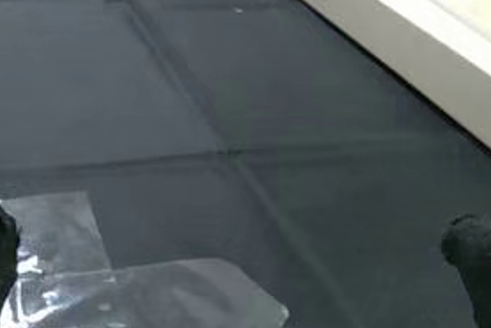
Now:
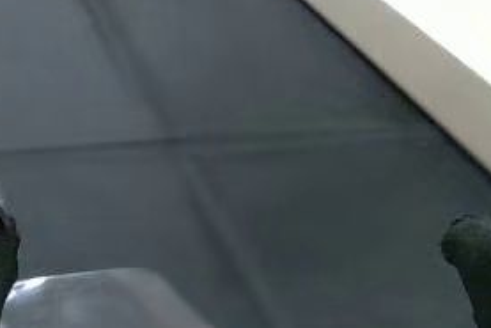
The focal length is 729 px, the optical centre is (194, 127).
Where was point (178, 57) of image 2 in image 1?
[227, 80]
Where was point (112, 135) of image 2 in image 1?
[178, 149]
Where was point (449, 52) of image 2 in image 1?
[475, 66]
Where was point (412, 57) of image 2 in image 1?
[440, 73]
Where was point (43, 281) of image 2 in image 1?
[135, 270]
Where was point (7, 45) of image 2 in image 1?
[76, 74]
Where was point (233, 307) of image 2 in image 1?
[300, 289]
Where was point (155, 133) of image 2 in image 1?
[215, 147]
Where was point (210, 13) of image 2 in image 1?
[251, 40]
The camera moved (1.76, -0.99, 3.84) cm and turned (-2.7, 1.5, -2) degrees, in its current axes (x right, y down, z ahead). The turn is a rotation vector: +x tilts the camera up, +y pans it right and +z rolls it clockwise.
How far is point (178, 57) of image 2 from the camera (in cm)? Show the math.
In image 1: (227, 80)
Lens distortion: small
Without the rotation = (227, 80) rotated by (2.7, -1.5, 2) degrees = (210, 46)
Disparity in x = 210 - 178 = 32 px
Pixels from centre = 210 - 194 = 16 px
Depth = (focal length * move right - pixels from centre * move ahead) / disparity = (729 * 1.76 - 16 * 3.84) / 32 = (1283.04 - 61.44) / 32 = 1221.6 / 32 = 38.2 cm
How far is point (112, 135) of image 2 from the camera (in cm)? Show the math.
In image 1: (178, 149)
Lens distortion: small
Without the rotation = (178, 149) rotated by (2.7, -1.5, 2) degrees = (159, 114)
Disparity in x = 159 - 112 = 47 px
Pixels from centre = 159 - 194 = -35 px
Depth = (focal length * move right - pixels from centre * move ahead) / disparity = (729 * 1.76 - (-35) * 3.84) / 47 = (1283.04 - (-134.4)) / 47 = 1417.44 / 47 = 30.2 cm
